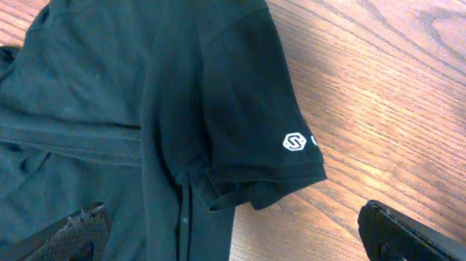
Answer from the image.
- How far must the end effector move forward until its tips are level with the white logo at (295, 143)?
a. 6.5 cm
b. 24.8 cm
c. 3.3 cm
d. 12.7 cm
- d
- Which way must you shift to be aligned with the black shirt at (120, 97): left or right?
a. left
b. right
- a
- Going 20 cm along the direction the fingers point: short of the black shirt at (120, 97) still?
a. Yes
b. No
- b
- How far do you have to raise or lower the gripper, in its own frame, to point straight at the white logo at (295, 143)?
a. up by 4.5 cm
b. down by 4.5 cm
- b
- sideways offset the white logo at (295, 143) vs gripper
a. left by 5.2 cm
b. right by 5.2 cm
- b
